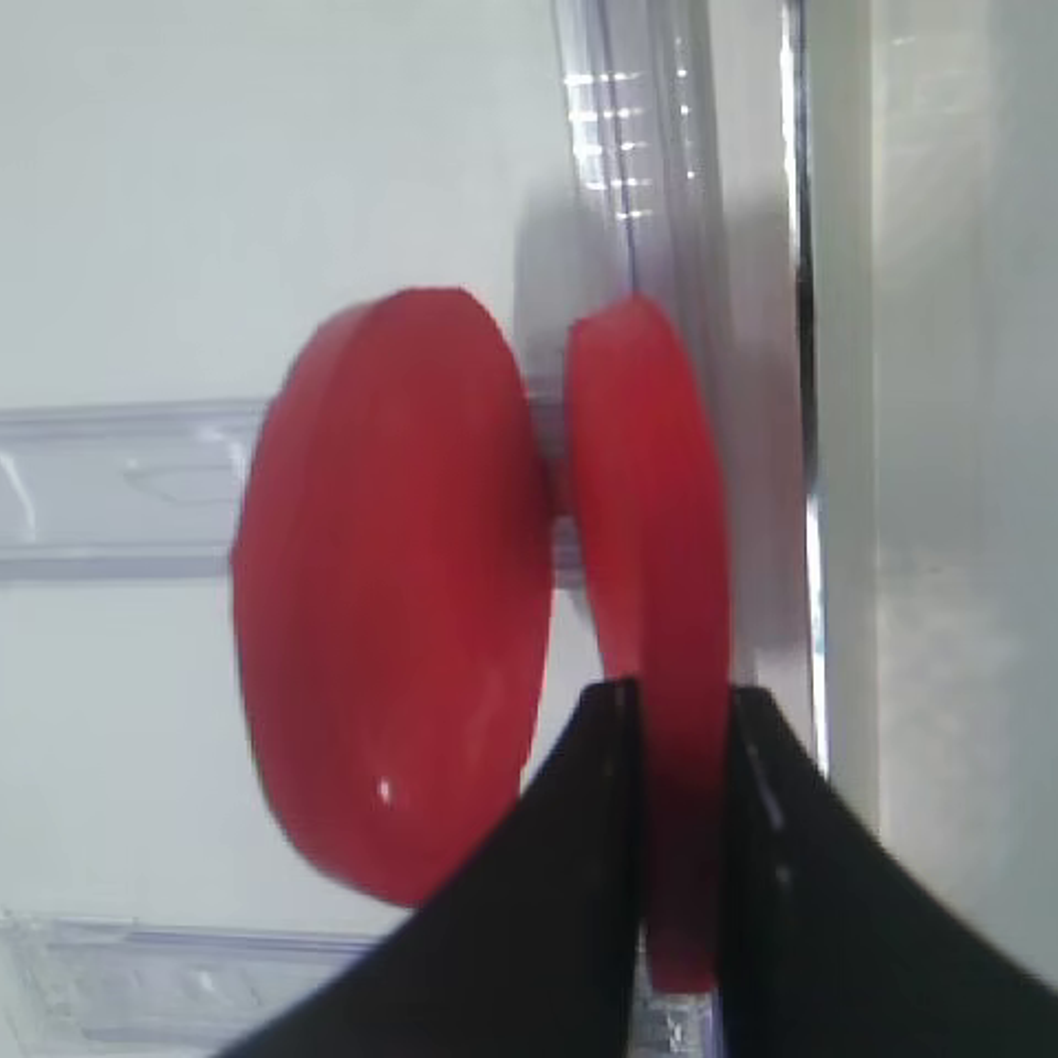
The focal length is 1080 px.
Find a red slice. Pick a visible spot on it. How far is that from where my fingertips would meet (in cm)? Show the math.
Where the fingertips would meet: at (682, 729), depth ≈ 12.1 cm
Red slice: at (393, 549), depth ≈ 12.2 cm
Ahead = object depth - fingertip depth = 12.2 - 12.1 = 0.1 cm
Right of the fingertips ≈ -3.2 cm
Down from the fingertips ≈ -2.0 cm
Total distance = √(ahead² + right² + down²) = √(0.1² + (-3.2)² + (-2.0)²) = 3.8 cm
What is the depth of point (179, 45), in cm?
16.8
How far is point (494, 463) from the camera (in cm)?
15.3
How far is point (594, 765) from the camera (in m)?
0.096
